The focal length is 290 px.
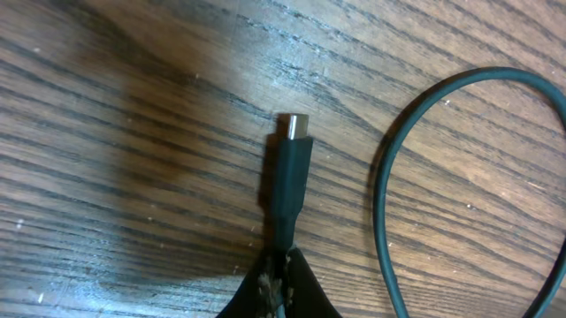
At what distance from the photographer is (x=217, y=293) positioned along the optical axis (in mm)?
95

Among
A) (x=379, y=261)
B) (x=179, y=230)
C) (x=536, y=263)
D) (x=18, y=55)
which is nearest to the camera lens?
(x=18, y=55)

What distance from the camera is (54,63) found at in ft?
0.218

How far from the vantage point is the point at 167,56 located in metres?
0.073

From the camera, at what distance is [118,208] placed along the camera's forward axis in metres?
0.079

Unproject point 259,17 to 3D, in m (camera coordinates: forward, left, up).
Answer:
(0.077, 0.007, 0.038)

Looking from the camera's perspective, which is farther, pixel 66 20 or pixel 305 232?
pixel 305 232

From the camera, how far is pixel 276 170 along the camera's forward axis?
8.7cm

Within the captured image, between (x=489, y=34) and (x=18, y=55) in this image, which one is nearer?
(x=18, y=55)

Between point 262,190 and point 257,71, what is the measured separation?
0.116 ft

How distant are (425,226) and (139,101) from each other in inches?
4.36

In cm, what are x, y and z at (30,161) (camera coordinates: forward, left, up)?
(7.0, 6.3, 0.0)

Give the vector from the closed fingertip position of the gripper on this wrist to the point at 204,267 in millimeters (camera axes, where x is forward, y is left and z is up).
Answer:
(-4, 24, 0)

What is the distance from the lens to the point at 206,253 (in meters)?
0.090

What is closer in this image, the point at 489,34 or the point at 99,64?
the point at 99,64

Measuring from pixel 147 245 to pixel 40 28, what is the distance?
60 millimetres

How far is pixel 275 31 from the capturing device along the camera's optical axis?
0.079 metres

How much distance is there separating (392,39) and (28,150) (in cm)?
10.4

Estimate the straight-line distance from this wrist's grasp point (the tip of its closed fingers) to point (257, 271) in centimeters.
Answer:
2.3

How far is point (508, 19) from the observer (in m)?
0.100

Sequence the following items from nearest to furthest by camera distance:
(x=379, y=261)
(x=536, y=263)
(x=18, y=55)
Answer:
(x=18, y=55) < (x=379, y=261) < (x=536, y=263)

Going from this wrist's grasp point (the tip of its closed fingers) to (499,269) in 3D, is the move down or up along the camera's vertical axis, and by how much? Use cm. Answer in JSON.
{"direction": "down", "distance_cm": 1.9}

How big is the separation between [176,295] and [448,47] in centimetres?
12.1

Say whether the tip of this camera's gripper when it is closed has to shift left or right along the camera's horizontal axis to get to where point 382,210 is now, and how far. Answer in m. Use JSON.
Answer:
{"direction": "right", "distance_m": 0.036}

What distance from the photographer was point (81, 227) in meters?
0.078

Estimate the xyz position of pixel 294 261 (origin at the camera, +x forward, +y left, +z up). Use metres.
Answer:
(0.079, -0.003, -0.028)
